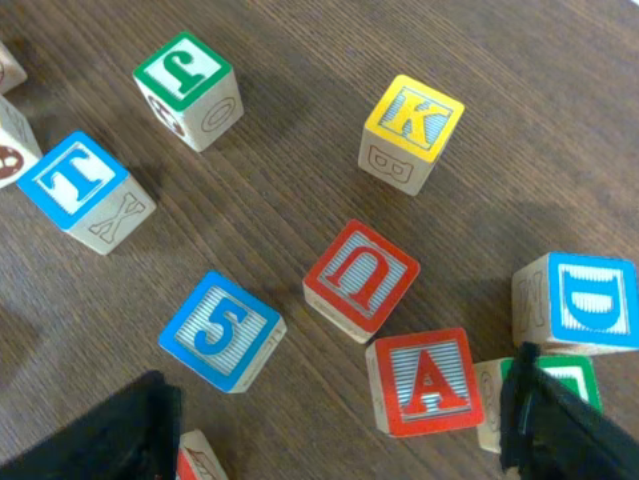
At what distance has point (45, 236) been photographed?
182 millimetres

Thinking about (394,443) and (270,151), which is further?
(270,151)

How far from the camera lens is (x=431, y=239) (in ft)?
0.60

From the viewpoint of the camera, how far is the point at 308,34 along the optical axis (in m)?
0.22

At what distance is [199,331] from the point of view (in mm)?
141

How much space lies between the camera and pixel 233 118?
197mm

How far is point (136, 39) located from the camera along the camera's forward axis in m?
0.22

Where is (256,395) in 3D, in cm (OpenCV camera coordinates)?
(-2.4, 5.8, 16.2)

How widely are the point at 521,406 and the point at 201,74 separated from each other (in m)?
0.16

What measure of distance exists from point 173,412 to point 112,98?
0.17m

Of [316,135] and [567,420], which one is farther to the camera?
[316,135]

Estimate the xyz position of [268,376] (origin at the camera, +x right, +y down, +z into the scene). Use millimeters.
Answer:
(-20, 52, 165)

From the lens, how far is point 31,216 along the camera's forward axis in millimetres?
185

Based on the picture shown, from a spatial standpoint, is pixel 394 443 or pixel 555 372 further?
pixel 394 443

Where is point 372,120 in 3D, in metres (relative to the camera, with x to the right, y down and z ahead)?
(0.020, -0.046, 0.166)

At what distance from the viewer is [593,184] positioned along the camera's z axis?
19.1 centimetres

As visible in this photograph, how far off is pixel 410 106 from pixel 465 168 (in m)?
0.04

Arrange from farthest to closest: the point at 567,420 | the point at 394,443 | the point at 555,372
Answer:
the point at 394,443
the point at 555,372
the point at 567,420

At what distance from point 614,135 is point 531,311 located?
0.10 m

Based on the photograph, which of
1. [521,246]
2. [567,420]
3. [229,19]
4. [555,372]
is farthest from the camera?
[229,19]

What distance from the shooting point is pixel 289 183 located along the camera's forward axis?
0.19 metres

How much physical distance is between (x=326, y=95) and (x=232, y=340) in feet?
0.41

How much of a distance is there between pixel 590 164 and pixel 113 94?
225 millimetres
